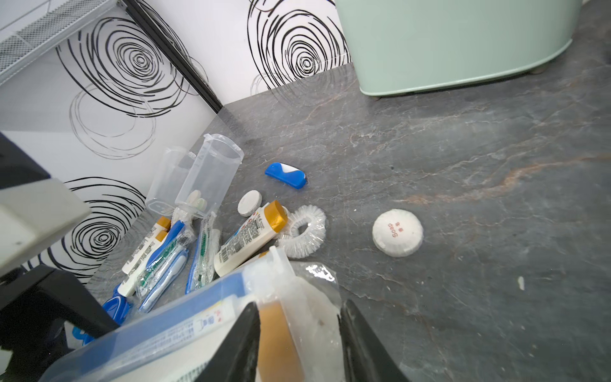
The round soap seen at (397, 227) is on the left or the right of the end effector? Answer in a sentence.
Aligning the TCP with the round soap seen at (397, 227) requires a shift to the right.

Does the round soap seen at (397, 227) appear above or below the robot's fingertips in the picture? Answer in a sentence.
The round soap seen at (397, 227) appears above the robot's fingertips in the picture.

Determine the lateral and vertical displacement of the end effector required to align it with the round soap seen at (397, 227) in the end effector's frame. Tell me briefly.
Shift 0.095m right and 0.035m down.

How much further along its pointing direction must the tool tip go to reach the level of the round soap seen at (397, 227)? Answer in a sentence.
The approach-axis offset between the TCP and the round soap seen at (397, 227) is 0.109m.

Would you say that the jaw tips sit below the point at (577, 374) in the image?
No.

